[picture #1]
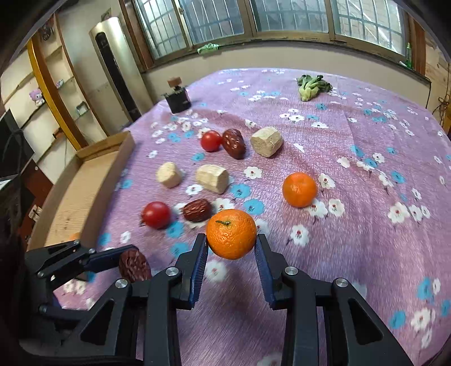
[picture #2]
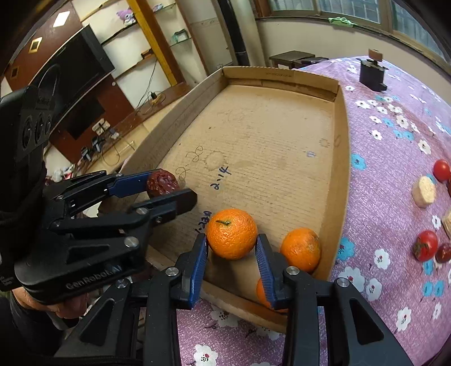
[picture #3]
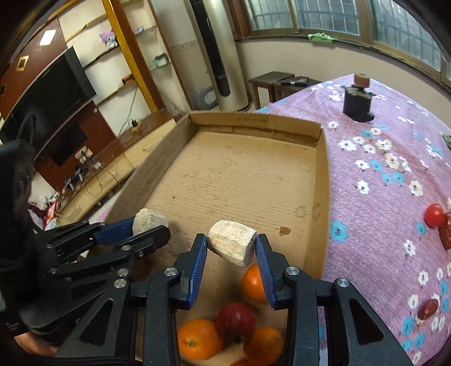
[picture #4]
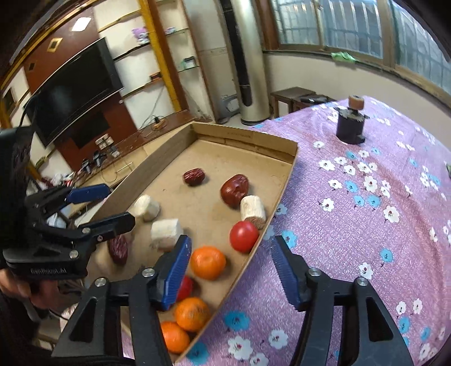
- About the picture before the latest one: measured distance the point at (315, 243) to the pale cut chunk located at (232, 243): 7.6 centimeters
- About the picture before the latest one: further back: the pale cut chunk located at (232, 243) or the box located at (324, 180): The box
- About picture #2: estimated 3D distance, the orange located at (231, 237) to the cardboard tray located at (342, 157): 12.6 centimeters
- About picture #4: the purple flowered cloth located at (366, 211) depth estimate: 17.6 centimeters
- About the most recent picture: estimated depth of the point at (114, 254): 16.6 centimeters
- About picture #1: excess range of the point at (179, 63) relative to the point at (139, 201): 107.9 centimeters
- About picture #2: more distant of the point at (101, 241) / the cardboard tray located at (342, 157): The cardboard tray located at (342, 157)
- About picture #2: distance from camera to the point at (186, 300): 6.4 centimeters
